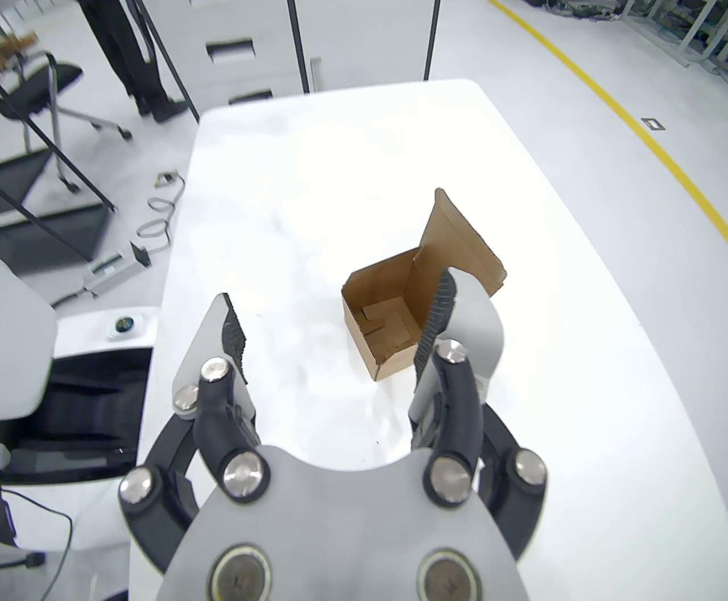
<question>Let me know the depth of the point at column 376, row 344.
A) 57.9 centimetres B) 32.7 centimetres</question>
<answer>B</answer>
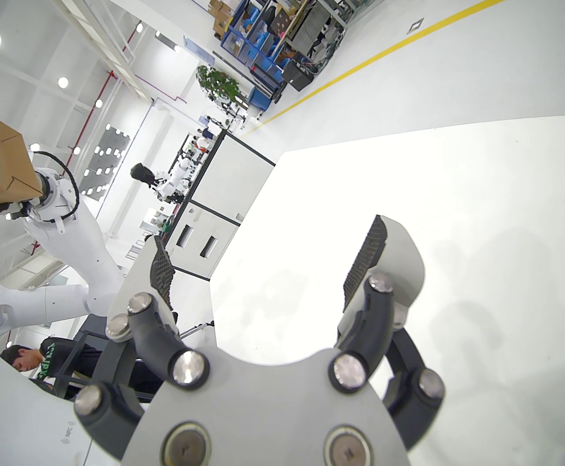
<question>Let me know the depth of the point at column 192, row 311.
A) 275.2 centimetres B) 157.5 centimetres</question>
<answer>A</answer>
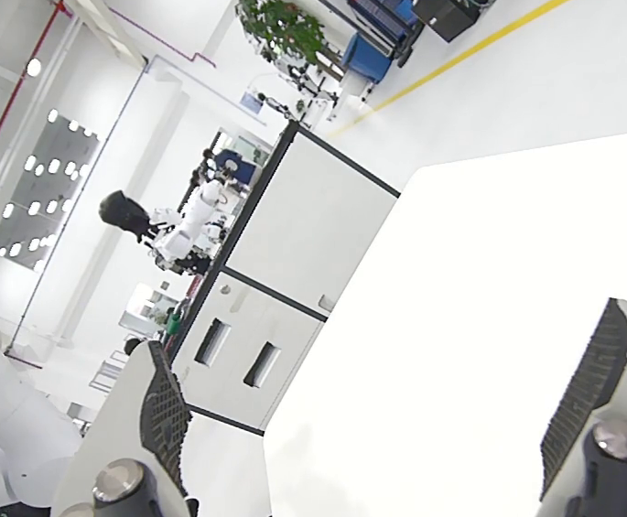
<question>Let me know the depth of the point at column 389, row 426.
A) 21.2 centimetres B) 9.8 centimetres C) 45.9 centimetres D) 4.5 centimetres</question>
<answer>C</answer>
